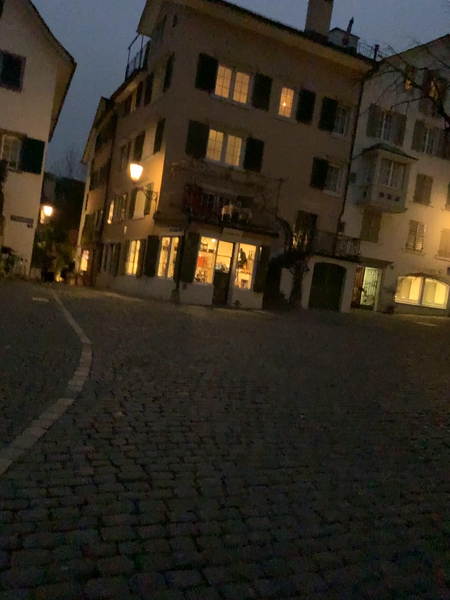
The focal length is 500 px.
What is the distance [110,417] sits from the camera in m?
4.01

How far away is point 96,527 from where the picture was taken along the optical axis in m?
2.38

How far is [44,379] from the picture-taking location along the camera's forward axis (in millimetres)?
4742

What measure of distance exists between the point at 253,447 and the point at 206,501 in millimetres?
1025

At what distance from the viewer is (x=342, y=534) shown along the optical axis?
8.59 feet

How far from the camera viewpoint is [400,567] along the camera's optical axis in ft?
7.73

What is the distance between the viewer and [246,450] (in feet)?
12.1

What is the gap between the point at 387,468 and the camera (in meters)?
3.66

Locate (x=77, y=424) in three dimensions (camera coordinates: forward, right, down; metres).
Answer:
(3.75, -1.10, 0.98)

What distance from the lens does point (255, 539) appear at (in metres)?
2.46

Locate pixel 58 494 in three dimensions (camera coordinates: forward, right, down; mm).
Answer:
(2662, -881, 1070)

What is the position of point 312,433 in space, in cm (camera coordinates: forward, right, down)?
(428, 75, 120)

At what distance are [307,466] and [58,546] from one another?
1870mm

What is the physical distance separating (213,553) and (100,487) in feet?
2.69

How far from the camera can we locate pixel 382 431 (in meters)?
4.59
